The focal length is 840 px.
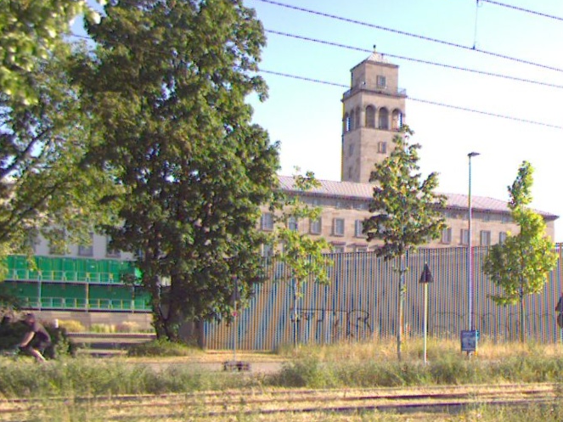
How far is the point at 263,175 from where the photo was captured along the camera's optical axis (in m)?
38.2

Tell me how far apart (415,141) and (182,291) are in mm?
16205

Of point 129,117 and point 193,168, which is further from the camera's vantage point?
point 193,168

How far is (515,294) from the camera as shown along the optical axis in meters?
46.9

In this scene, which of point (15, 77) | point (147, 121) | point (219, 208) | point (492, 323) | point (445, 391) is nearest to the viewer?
point (15, 77)

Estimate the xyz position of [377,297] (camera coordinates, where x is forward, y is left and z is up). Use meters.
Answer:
(44.16, -5.13, -4.40)

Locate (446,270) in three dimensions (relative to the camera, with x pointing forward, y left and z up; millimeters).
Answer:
(45677, -9178, -3125)

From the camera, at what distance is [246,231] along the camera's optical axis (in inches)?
1459

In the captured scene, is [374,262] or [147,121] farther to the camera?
[374,262]

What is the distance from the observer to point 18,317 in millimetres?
35214

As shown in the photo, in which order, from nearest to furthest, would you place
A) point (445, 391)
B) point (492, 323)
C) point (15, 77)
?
1. point (15, 77)
2. point (445, 391)
3. point (492, 323)

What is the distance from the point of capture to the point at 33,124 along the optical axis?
146 ft

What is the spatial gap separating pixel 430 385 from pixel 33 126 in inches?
1307

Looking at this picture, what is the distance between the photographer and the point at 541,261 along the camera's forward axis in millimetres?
38852

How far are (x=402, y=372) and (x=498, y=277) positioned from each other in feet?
77.6

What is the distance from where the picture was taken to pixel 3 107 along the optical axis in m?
50.5

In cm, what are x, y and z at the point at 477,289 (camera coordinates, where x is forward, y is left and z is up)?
(4614, -1106, -424)

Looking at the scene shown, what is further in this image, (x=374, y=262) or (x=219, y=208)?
(x=374, y=262)

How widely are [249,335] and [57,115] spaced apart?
13638 millimetres

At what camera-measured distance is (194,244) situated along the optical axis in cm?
3463

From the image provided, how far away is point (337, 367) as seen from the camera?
57.9 feet

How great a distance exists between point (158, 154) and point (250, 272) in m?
6.72

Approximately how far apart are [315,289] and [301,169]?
9.74 m
